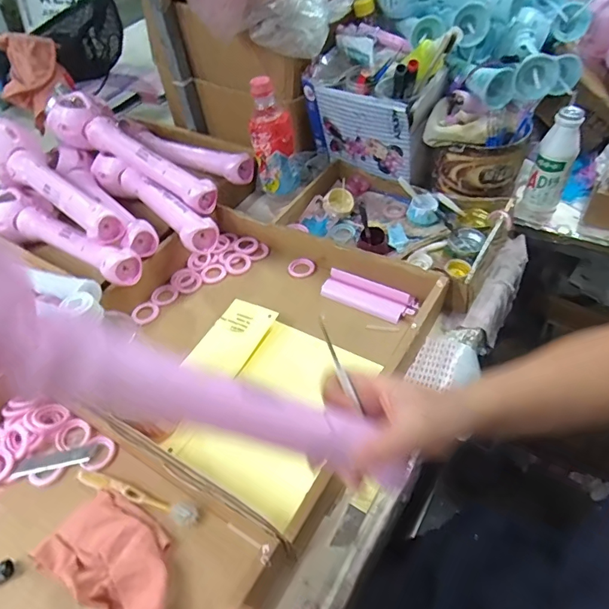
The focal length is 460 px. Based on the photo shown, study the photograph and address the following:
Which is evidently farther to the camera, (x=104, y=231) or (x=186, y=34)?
(x=186, y=34)

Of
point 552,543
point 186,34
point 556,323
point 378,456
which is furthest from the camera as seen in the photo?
point 556,323

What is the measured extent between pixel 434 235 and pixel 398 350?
0.24 meters

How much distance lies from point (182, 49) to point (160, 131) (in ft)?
0.57

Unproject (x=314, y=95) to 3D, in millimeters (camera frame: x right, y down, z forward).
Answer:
(15, -308, 678)

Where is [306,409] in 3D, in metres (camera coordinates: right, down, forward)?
(0.001, 0.068, 0.297)

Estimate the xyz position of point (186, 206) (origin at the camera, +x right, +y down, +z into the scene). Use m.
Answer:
(-0.168, -0.139, 0.653)

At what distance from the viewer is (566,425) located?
374 millimetres

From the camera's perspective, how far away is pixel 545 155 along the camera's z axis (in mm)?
635

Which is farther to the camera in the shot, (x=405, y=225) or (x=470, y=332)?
(x=405, y=225)

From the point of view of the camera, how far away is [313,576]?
0.40 metres

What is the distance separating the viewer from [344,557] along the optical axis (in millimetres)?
405

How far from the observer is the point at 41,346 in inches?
8.55

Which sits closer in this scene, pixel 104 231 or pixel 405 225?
pixel 104 231

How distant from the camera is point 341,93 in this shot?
0.65 m

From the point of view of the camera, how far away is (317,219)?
27.67 inches

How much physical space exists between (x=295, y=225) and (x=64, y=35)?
2.917ft

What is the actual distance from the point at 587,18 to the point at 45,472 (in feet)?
3.00

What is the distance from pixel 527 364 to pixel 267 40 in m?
0.54

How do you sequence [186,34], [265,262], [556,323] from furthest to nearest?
[556,323], [186,34], [265,262]

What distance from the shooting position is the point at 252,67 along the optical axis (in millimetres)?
714

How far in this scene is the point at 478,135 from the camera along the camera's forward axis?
614 mm

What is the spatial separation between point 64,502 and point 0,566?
0.07 meters
